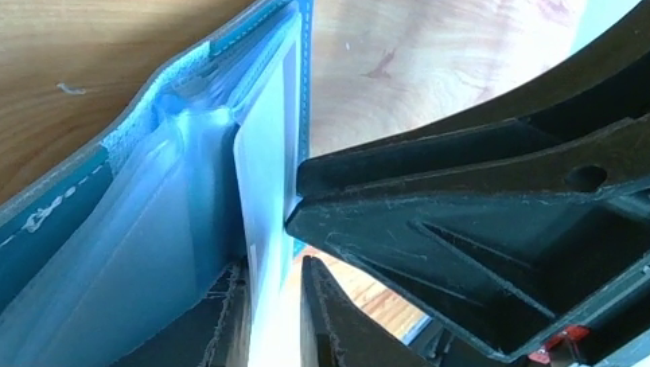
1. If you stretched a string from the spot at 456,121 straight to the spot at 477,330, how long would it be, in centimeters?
Close to 6 centimeters.
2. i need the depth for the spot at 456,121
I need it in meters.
About 0.18 meters from the camera.
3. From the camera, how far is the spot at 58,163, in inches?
I'd say 5 inches.
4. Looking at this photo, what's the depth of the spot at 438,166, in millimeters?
179 millimeters.
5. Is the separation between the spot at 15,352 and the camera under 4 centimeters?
Nope
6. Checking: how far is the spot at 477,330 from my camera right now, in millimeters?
The depth is 181 millimeters.
